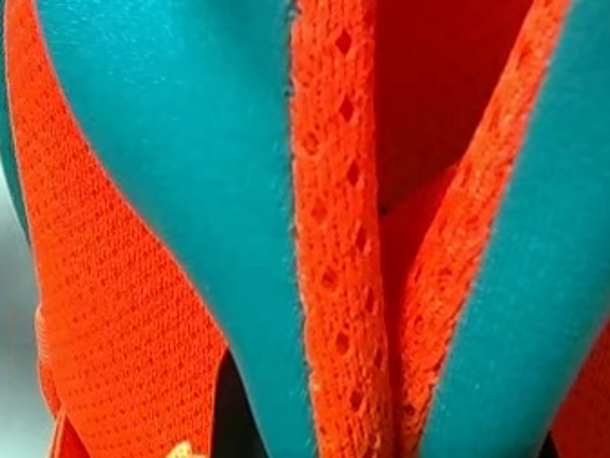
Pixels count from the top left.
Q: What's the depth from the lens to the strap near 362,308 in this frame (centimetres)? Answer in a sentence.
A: I'd say 7.2 cm.
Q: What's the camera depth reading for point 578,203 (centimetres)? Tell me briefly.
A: Depth: 6.6 cm.
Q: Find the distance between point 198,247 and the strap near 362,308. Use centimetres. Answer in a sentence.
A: I'd say 1.9 cm.
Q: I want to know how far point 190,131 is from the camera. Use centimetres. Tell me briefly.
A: Roughly 7.3 cm.
